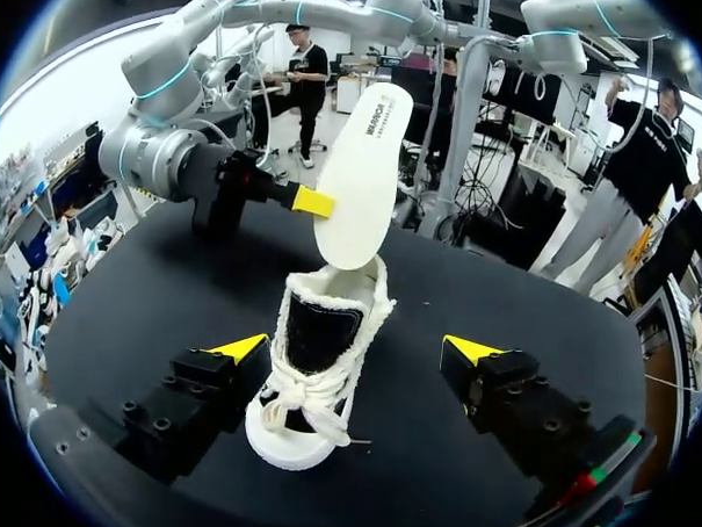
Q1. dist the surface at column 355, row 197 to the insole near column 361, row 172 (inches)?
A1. 1.1 in

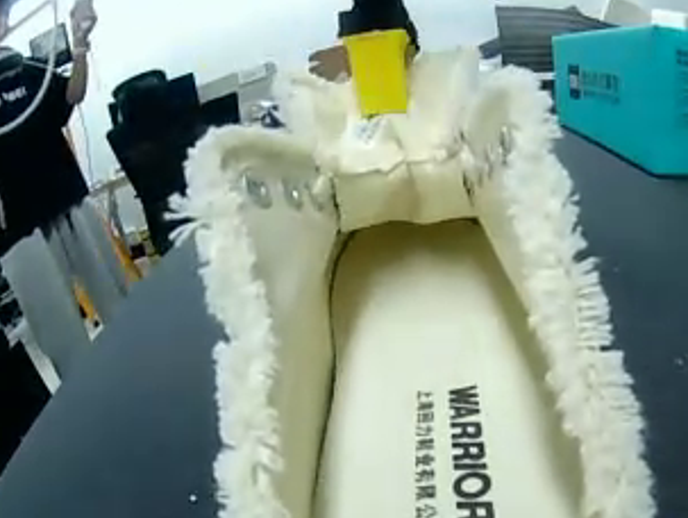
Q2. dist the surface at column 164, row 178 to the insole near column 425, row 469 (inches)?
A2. 78.7 in

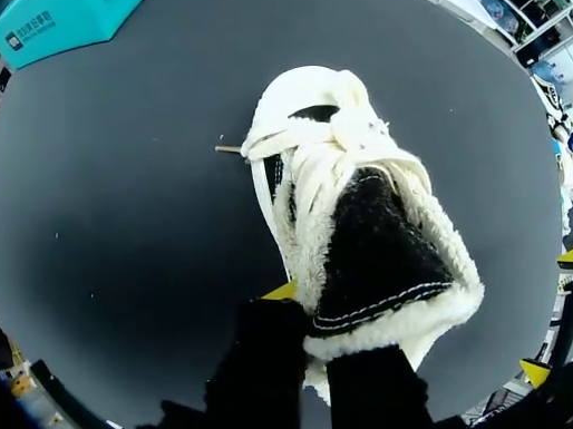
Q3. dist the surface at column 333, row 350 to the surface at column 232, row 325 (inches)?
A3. 4.7 in

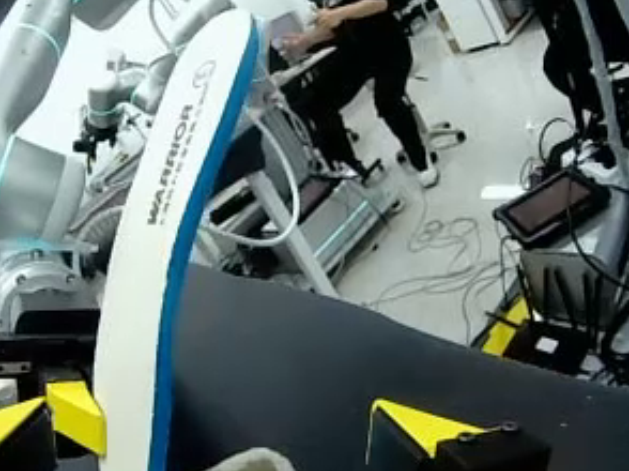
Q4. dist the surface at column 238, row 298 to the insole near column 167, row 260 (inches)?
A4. 13.1 in

